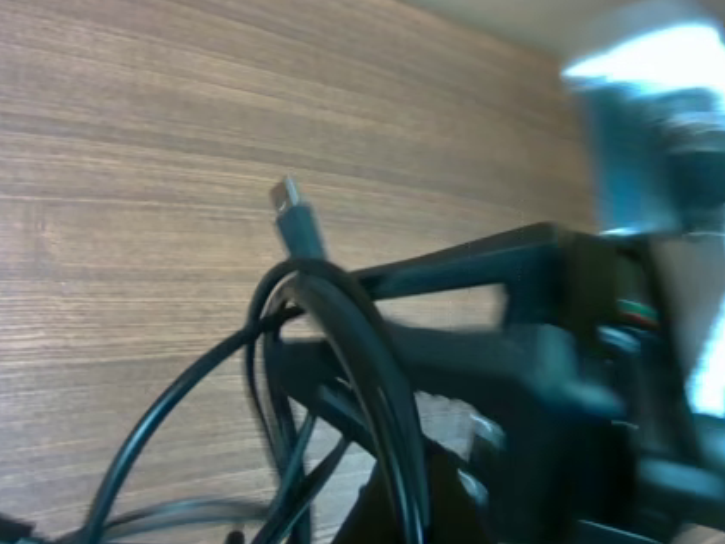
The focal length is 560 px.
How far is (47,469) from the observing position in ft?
1.065

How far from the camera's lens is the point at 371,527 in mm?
66

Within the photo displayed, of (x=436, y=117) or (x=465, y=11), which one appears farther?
(x=465, y=11)

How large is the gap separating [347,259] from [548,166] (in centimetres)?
32.5

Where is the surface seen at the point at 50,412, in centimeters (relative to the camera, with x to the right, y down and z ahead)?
(-17.6, 8.0, 33.5)

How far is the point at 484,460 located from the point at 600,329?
0.135 feet

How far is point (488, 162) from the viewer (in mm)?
603

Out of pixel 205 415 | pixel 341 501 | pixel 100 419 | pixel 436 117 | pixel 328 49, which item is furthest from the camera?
pixel 436 117

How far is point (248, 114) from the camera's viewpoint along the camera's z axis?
47.0 centimetres

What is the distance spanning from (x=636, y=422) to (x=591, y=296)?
35 mm

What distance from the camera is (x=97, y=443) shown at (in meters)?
0.340

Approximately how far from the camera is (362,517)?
69mm

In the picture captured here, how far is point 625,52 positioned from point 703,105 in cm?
1.6

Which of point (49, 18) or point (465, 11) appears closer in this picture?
point (49, 18)

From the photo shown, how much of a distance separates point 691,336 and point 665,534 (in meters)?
0.041

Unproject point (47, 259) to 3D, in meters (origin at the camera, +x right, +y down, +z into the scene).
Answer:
(-0.191, -0.008, 0.361)

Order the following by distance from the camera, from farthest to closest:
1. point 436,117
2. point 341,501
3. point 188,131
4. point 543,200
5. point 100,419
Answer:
point 543,200 → point 436,117 → point 188,131 → point 341,501 → point 100,419

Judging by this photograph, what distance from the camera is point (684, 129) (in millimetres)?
91

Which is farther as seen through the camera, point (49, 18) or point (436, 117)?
point (436, 117)

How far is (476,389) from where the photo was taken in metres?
0.120

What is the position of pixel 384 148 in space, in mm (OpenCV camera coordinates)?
(22, -116, 532)

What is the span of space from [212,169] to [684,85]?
0.388m

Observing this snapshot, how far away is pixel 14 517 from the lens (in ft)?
1.019
